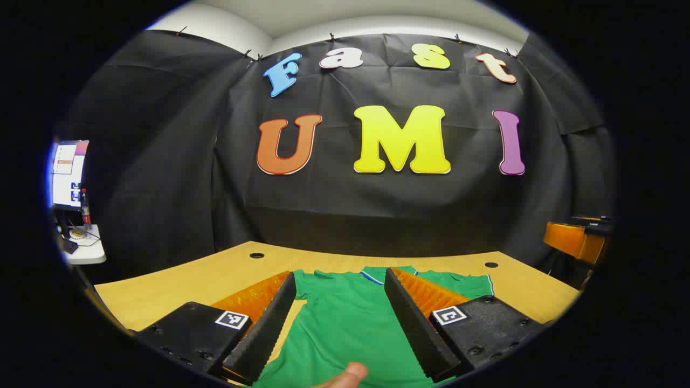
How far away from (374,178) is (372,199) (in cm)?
8.9

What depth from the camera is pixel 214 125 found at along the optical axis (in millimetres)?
636

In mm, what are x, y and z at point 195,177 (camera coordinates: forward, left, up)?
(593, 700, 108)

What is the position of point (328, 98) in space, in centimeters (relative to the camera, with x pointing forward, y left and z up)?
(66.9, 7.0, 50.9)

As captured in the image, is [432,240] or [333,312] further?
[432,240]

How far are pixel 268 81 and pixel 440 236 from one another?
1227 mm

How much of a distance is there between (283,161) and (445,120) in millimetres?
698

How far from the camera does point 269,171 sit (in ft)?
2.217

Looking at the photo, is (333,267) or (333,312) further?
(333,267)

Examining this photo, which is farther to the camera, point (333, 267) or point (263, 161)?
point (263, 161)

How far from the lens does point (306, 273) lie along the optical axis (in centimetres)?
45.7

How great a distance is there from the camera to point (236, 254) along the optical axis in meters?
0.533

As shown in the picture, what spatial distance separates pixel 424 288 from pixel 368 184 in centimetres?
55.5

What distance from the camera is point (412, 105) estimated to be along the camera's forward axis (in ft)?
1.921

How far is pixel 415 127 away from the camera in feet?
1.917

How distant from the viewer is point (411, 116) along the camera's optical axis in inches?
23.14

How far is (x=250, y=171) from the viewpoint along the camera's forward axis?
679 millimetres

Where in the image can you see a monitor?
(68,172)
